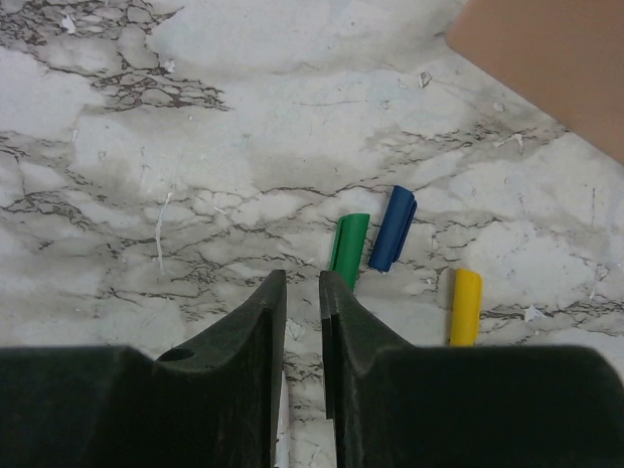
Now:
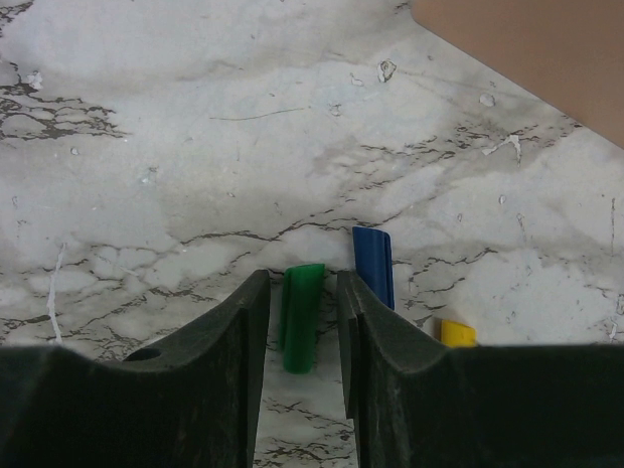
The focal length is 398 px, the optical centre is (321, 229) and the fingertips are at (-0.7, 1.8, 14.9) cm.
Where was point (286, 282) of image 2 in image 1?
[339, 228]
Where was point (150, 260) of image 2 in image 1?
[236, 203]
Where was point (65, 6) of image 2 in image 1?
[198, 17]
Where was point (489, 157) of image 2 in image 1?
[498, 148]
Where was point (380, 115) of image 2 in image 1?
[418, 110]
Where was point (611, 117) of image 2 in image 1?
[591, 123]
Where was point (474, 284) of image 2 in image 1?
[482, 244]
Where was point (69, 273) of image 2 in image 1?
[175, 207]
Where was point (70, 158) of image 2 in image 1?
[187, 123]
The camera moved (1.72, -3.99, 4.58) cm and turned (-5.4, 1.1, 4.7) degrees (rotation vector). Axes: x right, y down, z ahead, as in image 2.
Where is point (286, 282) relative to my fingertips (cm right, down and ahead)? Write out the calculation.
In image 1: (339, 228)
Lens distortion: small
With the camera's turn undone = (339, 228) rotated by (5.4, -1.1, -4.7) degrees = (330, 189)
Disparity in y = 189 - 282 = -93 px
Pixels from centre = 189 - 229 = -40 px
Depth = (focal length * move down - pixels from centre * move ahead) / disparity = (398 * (-3.99) - (-40) * 4.58) / (-93) = (-1588.02 - (-183.2)) / (-93) = -1404.82 / (-93) = 15.1 cm
Right of the camera = (x - centre x) * depth / focal length = (286 - 321) * 15.1 / 398 = -1.3 cm
Down from the camera = (y - centre y) * depth / focal length = (282 - 229) * 15.1 / 398 = 2.0 cm
Offset = (right, down, depth) - fingertips = (-1.3, 2.0, 15.1) - (-0.7, 1.8, 14.9) = (-0.6, 0.2, 0.2) cm
If I closed now, would that point be between the fingertips? yes
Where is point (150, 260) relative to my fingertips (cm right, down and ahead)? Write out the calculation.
In image 1: (236, 203)
Lens distortion: small
With the camera's turn undone = (236, 203) rotated by (5.4, -1.1, -4.7) degrees = (224, 172)
Disparity in y = 172 - 260 = -88 px
Pixels from centre = 172 - 229 = -57 px
Depth = (focal length * move down - pixels from centre * move ahead) / disparity = (398 * (-3.99) - (-57) * 4.58) / (-88) = (-1588.02 - (-261.06)) / (-88) = -1326.96 / (-88) = 15.1 cm
Right of the camera = (x - centre x) * depth / focal length = (150 - 321) * 15.1 / 398 = -6.5 cm
Down from the camera = (y - centre y) * depth / focal length = (260 - 229) * 15.1 / 398 = 1.2 cm
Offset = (right, down, depth) - fingertips = (-6.5, 1.2, 15.1) - (-0.7, 1.8, 14.9) = (-5.8, -0.6, 0.2) cm
If I closed now, would that point be between the fingertips? no
